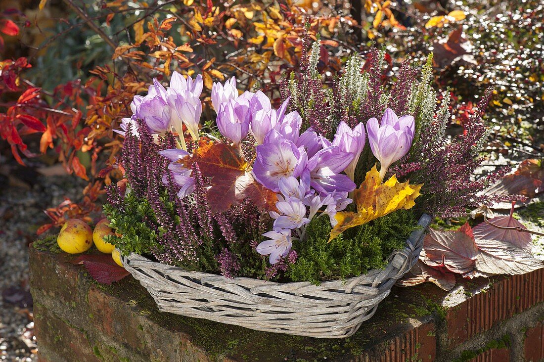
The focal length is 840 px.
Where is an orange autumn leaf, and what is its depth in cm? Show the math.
Location: (228, 177)
Endpoints: (195, 151), (272, 209)
Span in the image = √((272 − 195)² + (209 − 151)²) = 96 px
Actual span ≈ 11.4 cm
Depth = focal length × actual span / span in the image = 840 × 11.4 / 96 = 99.8 cm
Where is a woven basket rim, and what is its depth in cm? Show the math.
Location: (346, 281)
Endpoints: (122, 259), (414, 250)
Span in the image = √((414 − 122)² + (259 − 250)²) = 292 px
Actual span ≈ 35.8 cm
Depth = focal length × actual span / span in the image = 840 × 35.8 / 292 = 103.0 cm
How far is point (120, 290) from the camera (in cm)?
122.3
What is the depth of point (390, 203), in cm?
96.4
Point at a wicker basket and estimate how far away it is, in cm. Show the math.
Location: (276, 297)
Endpoints: (154, 297), (389, 291)
Span in the image = √((389 − 154)² + (297 − 291)²) = 235 px
Actual span ≈ 28.7 cm
Depth = focal length × actual span / span in the image = 840 × 28.7 / 235 = 102.6 cm
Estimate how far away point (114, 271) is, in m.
1.243
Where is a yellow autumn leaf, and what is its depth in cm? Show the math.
Location: (376, 201)
Endpoints: (331, 231), (422, 184)
Span in the image = √((422 − 331)² + (231 − 184)²) = 102 px
Actual span ≈ 11.9 cm
Depth = focal length × actual span / span in the image = 840 × 11.9 / 102 = 98.0 cm
